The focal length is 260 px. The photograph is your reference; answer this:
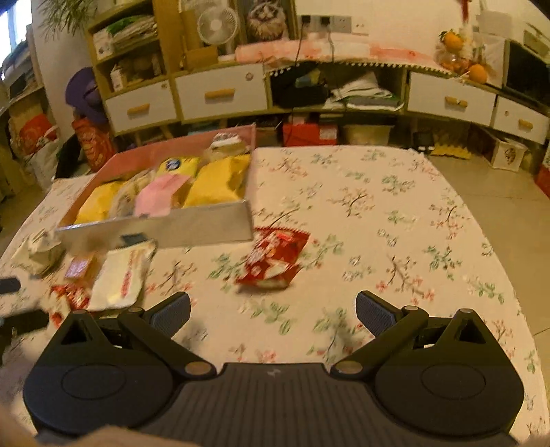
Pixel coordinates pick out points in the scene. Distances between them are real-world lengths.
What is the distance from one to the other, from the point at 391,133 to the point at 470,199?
49.1 centimetres

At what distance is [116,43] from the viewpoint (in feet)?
2.27

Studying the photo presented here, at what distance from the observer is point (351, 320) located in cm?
17.6

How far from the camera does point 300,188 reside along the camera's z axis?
0.993 ft

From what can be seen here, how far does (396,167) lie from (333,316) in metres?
0.25

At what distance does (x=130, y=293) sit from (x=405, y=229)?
0.882ft

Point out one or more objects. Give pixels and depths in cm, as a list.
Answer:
- red snack packet (274, 258): 19.2 cm
- box (193, 225): 22.8 cm

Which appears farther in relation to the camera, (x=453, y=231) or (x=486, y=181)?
(x=486, y=181)

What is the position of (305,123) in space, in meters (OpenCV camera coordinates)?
(0.133, -0.448, 0.971)

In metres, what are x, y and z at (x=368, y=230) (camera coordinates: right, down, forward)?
(0.095, -0.004, 0.242)

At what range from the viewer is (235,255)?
23.4 cm

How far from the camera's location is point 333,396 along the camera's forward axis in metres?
0.05

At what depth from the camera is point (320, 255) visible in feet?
0.74

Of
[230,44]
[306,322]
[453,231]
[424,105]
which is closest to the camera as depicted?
[306,322]

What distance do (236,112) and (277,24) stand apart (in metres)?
0.48

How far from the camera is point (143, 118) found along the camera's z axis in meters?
0.96

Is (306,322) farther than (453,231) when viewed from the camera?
No

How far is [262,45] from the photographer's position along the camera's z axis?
31.89 inches
